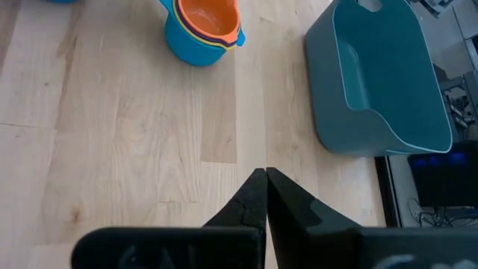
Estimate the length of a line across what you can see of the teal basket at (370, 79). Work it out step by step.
Physical size ≈ 20.6 cm
Edge pixels: (311, 86), (433, 70)
Apparent size = sqrt((433 - 311)^2 + (86 - 70)^2) = 123 px
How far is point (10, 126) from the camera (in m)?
0.202
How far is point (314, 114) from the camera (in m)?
0.388
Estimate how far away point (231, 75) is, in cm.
33.6
